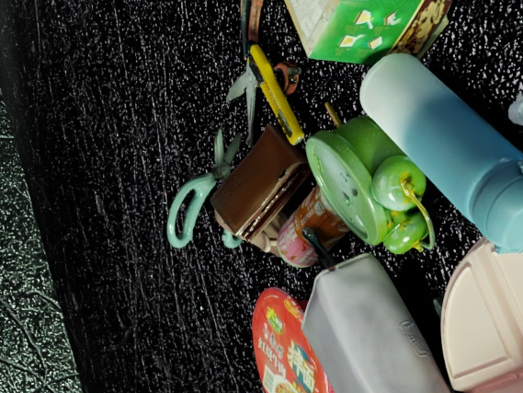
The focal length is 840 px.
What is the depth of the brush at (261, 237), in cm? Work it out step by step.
Edge pixels: (214, 211), (284, 224)
Actual size parallel to the image plane ≈ 8.7 cm
Size in pixels = √((284 − 214)² + (224 − 211)²) = 71 px
Distance from the camera = focal length × actual size / size in pixels = 840 × 8.7 / 71 = 102.9 cm
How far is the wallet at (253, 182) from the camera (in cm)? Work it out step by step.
Edge pixels: (290, 143), (222, 228)
Actual size parallel to the image plane ≈ 12.8 cm
Size in pixels = √((290 − 222)² + (228 − 143)²) = 109 px
Distance from the camera = focal length × actual size / size in pixels = 840 × 12.8 / 109 = 98.6 cm
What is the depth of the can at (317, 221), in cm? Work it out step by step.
Edge pixels: (280, 257), (331, 207)
Actual size parallel to the image plane ≈ 7.7 cm
Size in pixels = √((331 − 280)² + (257 − 207)²) = 71 px
Distance from the camera = focal length × actual size / size in pixels = 840 × 7.7 / 71 = 91.1 cm
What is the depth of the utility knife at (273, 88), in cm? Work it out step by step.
Edge pixels: (250, 45), (298, 143)
Actual size parallel to the image plane ≈ 12.4 cm
Size in pixels = √((298 − 250)² + (143 − 45)²) = 109 px
Distance from the camera = focal length × actual size / size in pixels = 840 × 12.4 / 109 = 95.6 cm
